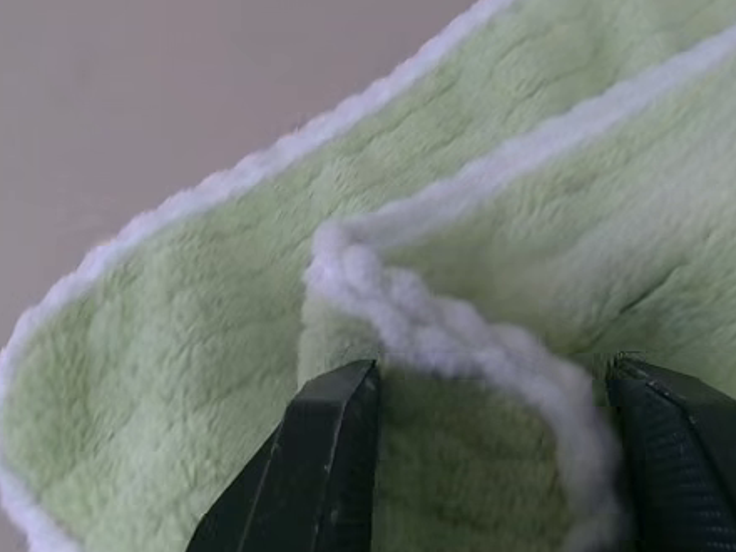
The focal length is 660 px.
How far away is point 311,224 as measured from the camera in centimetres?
12.0

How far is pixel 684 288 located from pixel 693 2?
0.068m

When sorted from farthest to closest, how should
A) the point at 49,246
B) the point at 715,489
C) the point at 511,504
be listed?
the point at 49,246
the point at 511,504
the point at 715,489

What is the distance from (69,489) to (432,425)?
5.4cm

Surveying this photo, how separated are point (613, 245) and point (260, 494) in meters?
0.071

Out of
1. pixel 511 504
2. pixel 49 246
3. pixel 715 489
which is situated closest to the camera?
pixel 715 489

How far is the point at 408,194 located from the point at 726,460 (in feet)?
0.242

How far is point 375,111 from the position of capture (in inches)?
5.08

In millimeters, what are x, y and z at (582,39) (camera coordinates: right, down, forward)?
(43, -47, 131)

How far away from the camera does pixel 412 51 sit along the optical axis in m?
0.137

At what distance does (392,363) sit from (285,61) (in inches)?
2.91

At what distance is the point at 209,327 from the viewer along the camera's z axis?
0.105 m

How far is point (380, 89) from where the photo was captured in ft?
0.427

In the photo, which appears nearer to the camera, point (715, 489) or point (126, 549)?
point (715, 489)

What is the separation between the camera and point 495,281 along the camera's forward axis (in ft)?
0.355

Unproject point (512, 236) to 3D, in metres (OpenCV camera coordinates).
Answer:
(0.025, -0.007, 0.114)

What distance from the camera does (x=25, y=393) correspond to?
0.106 meters

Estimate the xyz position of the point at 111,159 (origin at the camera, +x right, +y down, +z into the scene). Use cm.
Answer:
(-4.8, -2.2, 13.2)

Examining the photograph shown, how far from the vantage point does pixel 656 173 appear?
114 millimetres

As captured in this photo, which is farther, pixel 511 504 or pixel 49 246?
pixel 49 246

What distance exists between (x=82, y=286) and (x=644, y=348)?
9.2 centimetres

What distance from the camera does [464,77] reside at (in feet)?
0.435
